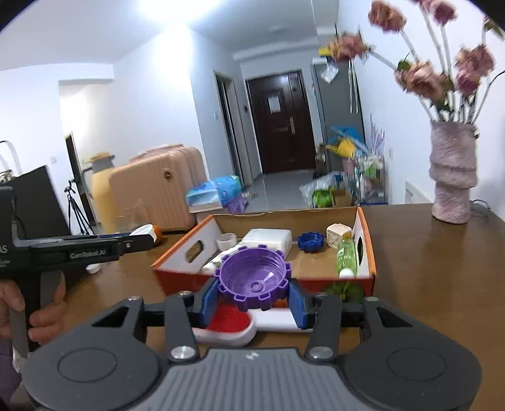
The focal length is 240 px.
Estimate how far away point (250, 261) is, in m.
0.156
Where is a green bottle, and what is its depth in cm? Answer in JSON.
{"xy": [346, 256], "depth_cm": 34.6}
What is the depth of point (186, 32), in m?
2.168
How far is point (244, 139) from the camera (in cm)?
411.4
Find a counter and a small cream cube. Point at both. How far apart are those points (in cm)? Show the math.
Counter: pixel (426, 269), depth ~ 30.8 cm
Small cream cube: pixel (338, 233), depth ~ 40.2 cm
Difference across the image ~ 14.6 cm
Depth difference = 40.2 - 30.8 = 9.4 cm
Total distance = sqrt(difference across the image**2 + depth difference**2) = sqrt(14.6**2 + 9.4**2) = 17.4 cm
